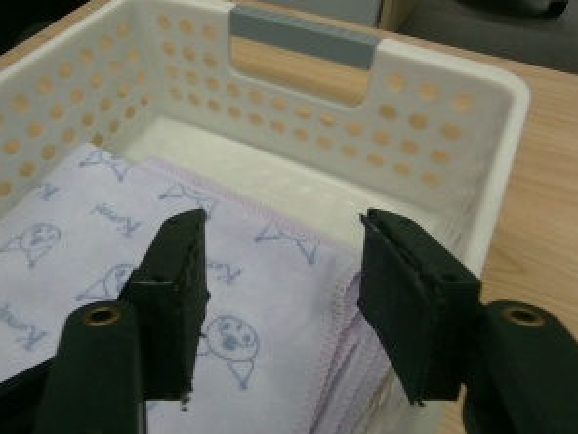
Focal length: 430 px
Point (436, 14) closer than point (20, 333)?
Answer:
No
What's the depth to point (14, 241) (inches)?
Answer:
7.3 inches
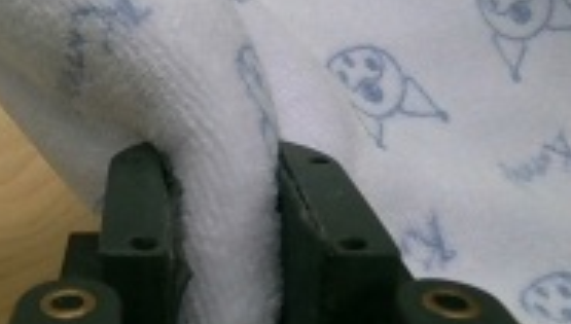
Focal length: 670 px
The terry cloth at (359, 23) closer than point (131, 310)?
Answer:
No
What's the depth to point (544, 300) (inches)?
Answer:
5.6 inches
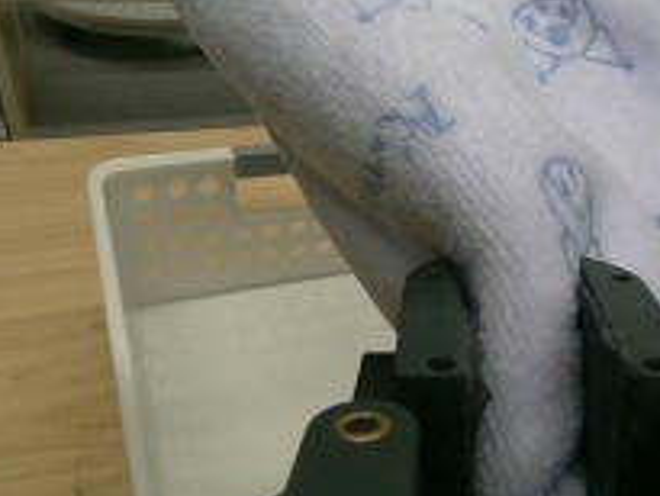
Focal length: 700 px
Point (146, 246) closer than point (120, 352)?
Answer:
No
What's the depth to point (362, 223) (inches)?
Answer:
4.3 inches
